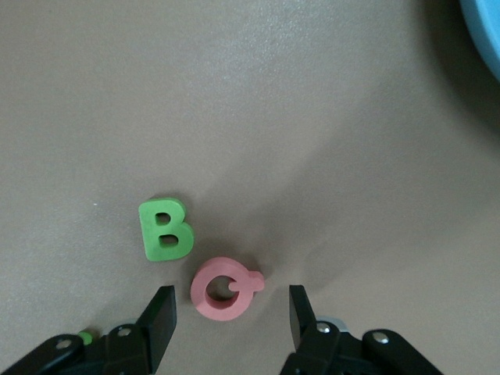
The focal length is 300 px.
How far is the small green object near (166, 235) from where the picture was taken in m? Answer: 0.156
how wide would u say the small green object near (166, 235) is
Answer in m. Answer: 0.023
